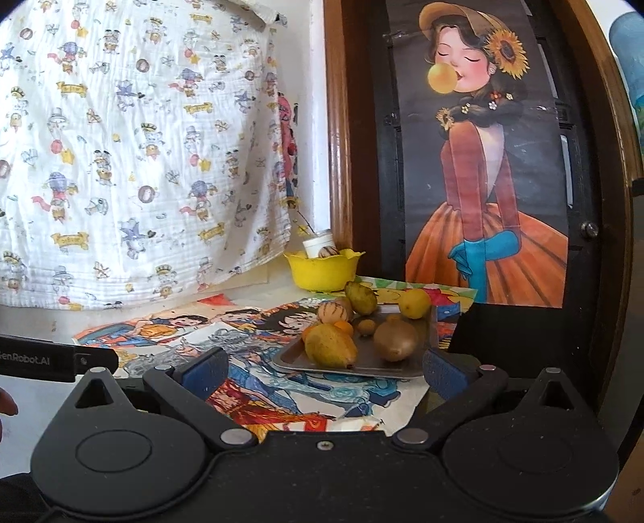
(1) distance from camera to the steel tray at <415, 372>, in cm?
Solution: 30.9 centimetres.
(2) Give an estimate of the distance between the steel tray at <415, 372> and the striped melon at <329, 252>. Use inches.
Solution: 18.1 inches.
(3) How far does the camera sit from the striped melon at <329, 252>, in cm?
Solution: 72.7 centimetres.
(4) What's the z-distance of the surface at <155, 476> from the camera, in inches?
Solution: 1.5 inches.
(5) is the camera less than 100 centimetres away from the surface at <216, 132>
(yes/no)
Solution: Yes.
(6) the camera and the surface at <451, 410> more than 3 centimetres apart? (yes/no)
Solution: Yes.
